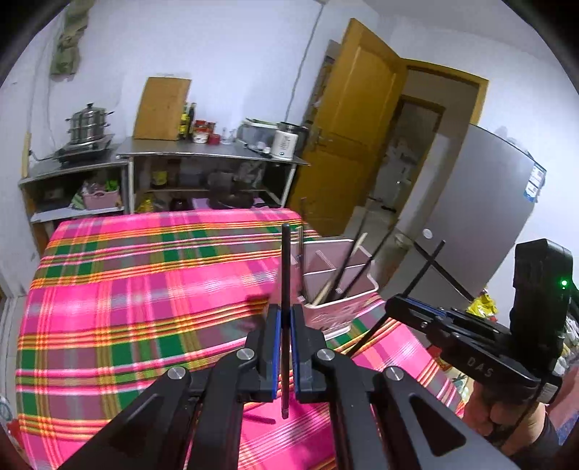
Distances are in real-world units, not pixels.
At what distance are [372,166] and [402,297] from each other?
6.884 ft

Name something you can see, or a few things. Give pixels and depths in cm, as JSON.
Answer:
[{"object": "holder", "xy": [335, 311], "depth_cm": 30.8}]

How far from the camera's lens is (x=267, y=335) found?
0.091m

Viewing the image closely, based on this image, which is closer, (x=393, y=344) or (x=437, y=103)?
(x=393, y=344)

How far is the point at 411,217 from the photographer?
272.9 cm

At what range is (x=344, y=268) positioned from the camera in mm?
315

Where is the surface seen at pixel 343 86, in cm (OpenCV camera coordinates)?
(40.8, -119.6, 122.6)

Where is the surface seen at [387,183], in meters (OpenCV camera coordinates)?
(1.804, -1.243, 3.577)

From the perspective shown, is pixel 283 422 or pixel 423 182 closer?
pixel 283 422

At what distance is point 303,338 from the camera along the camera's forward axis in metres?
0.089

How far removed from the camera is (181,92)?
1037mm

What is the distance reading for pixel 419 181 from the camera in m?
2.533

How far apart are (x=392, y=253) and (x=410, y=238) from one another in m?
0.671

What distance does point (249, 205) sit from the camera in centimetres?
145.6

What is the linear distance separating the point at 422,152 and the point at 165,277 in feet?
12.970

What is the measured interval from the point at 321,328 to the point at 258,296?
0.441 ft

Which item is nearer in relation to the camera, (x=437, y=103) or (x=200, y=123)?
(x=200, y=123)

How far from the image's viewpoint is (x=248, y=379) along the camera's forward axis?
7.1 cm
